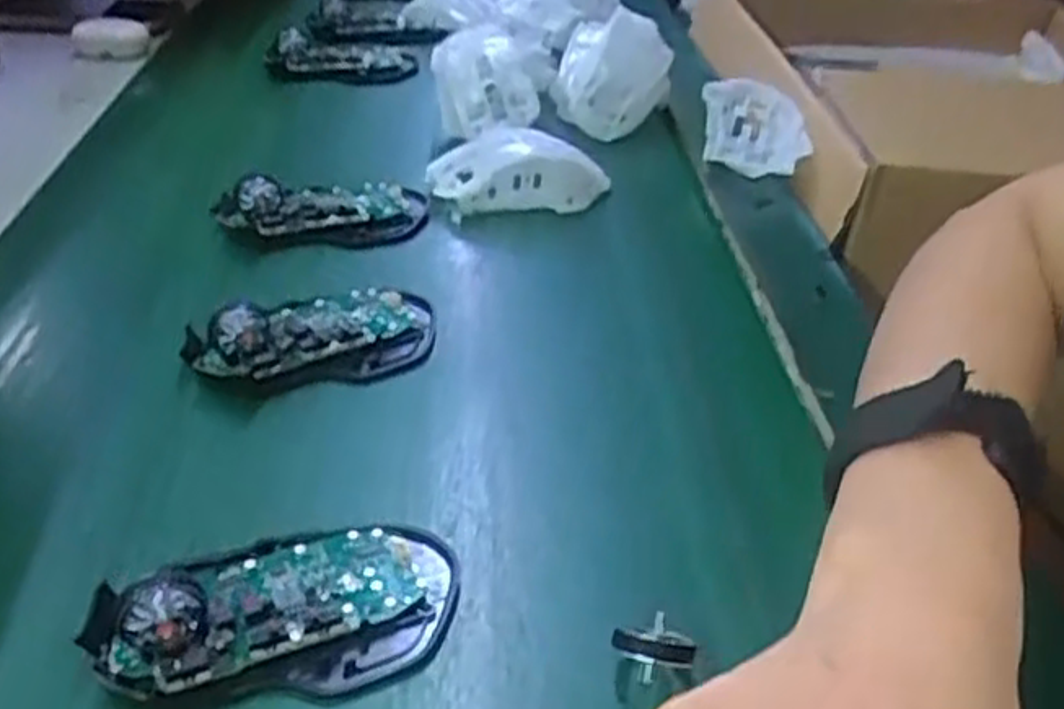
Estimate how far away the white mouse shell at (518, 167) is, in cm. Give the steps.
Endpoints: (426, 186), (607, 174)
Real size ≈ 10.9 cm
Size in the image = sqrt((607 - 426)^2 + (186 - 174)^2) = 181 px
Focal length ≈ 1040 px
Distance from the camera = focal length * real size / size in the image = 1040 * 10.9 / 181 = 62.6 cm
